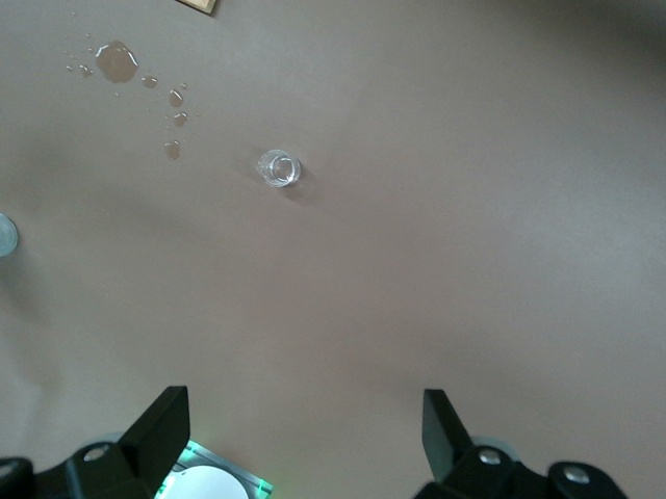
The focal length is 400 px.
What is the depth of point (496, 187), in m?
0.565
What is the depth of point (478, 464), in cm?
10.3
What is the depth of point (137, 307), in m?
0.652
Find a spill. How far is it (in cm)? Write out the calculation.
Position in the image: (117, 61)
Edge pixels: (105, 44), (129, 81)
Size in the image = sqrt((129 - 105)**2 + (81 - 44)**2) = 44 px
Actual size ~ 6.1 cm
Distance = focal length * actual size / size in the image = 400 * 6.1 / 44 = 55.5 cm
